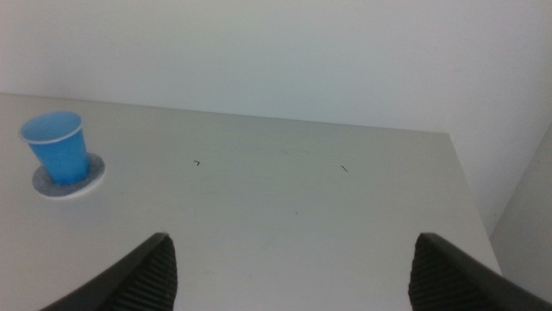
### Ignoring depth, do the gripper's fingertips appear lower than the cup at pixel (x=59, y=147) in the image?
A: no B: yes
B: yes

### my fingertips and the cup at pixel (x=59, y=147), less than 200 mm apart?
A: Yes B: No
B: No

